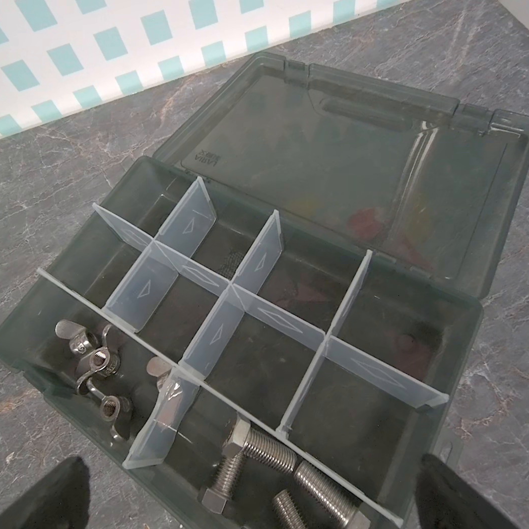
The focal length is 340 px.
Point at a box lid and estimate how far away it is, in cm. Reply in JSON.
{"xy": [402, 167], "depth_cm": 31.7}
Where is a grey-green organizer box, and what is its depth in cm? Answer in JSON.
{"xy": [284, 257], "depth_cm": 29.6}
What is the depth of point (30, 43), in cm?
40.0
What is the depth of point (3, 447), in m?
0.273
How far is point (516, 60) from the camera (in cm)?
34.9
